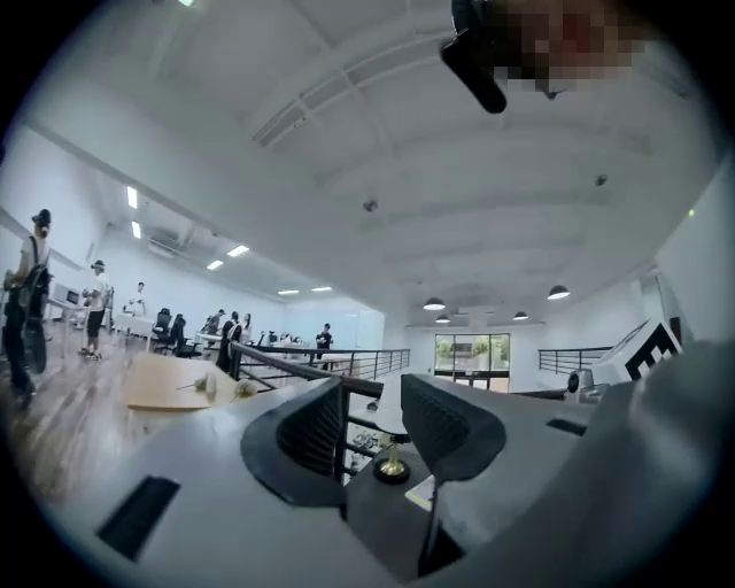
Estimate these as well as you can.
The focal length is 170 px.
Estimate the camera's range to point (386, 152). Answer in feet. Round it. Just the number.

6

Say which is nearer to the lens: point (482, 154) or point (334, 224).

point (482, 154)

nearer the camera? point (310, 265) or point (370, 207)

point (370, 207)

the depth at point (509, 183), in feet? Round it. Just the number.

6

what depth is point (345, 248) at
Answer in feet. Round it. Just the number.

11

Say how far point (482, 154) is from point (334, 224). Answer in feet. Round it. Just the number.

8

